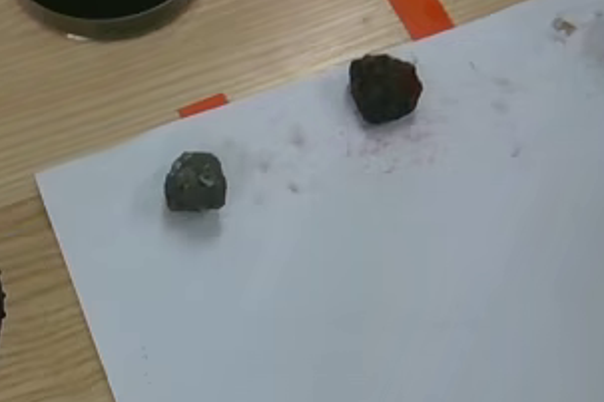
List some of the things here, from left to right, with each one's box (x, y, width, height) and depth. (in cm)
dark gray rock: [163, 151, 64, 62], 27.8 cm
dark gray rock: [349, 54, 74, 71], 29.9 cm

